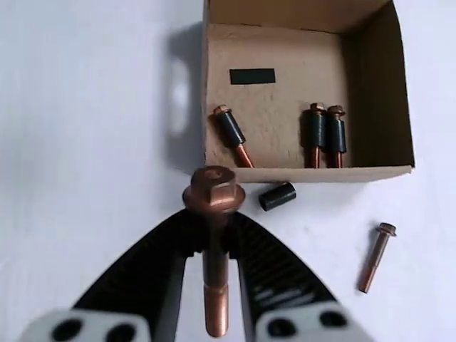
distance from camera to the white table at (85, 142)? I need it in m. Depth: 0.313 m.
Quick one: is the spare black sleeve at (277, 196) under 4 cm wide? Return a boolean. True
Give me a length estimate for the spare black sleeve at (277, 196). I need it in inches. Around 1.5 in, longest side.
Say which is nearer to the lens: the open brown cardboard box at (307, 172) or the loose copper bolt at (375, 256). Going with the open brown cardboard box.
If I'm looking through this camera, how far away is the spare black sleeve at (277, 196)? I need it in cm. 31.3 cm, roughly.
